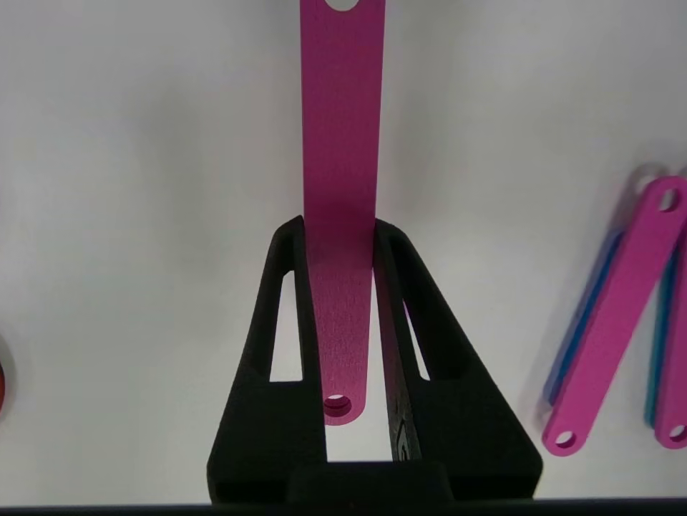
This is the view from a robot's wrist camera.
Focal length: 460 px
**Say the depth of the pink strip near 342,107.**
About 0.110 metres from the camera.

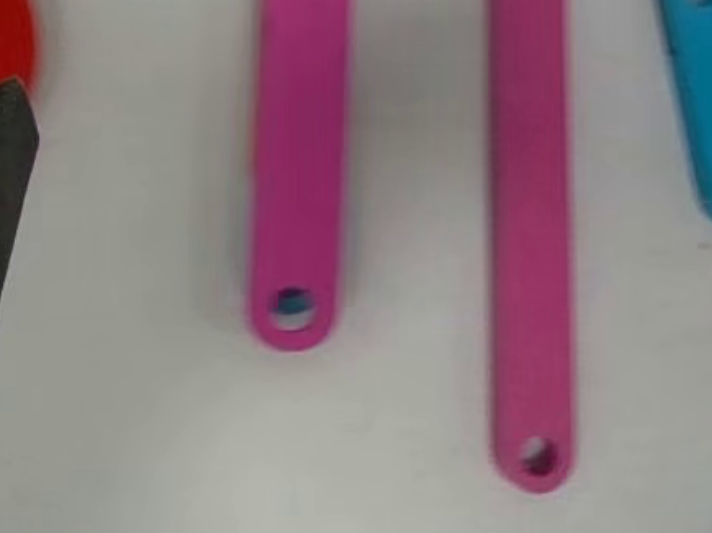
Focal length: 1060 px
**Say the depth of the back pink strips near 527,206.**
About 0.243 metres from the camera.

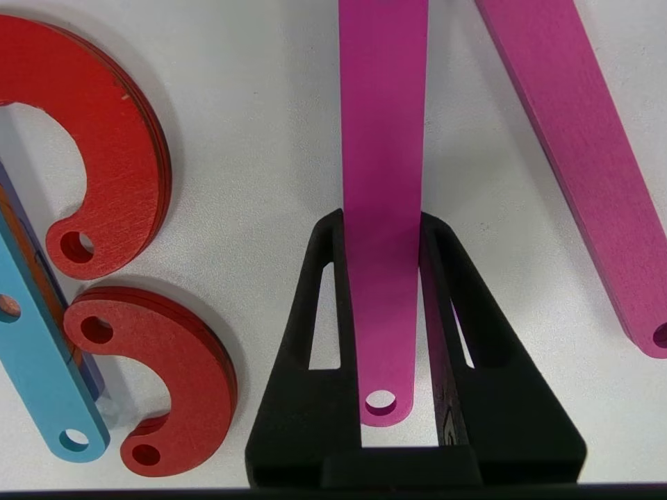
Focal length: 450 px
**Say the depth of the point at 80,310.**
About 0.135 metres from the camera.

